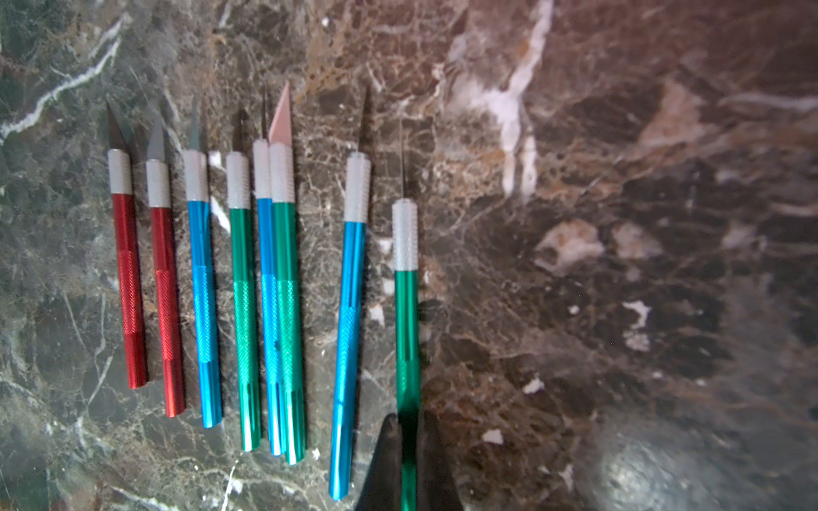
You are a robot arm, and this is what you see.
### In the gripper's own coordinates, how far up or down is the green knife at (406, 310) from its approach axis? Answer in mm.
The up/down move of the end effector in its own frame that lines it up with the green knife at (406, 310) is 33 millimetres up.

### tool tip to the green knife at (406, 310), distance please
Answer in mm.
It measures 36 millimetres.

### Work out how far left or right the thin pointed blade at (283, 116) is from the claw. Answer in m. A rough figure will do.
Maybe 0.05 metres left.

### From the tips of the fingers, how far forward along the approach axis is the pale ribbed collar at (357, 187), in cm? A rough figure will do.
Roughly 3 centimetres.

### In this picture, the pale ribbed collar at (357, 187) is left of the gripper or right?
The answer is left.

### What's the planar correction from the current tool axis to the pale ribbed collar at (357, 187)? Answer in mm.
It's 17 millimetres left and 66 millimetres up in the gripper's frame.

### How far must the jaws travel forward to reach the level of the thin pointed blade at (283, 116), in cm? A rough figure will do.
Close to 6 centimetres.

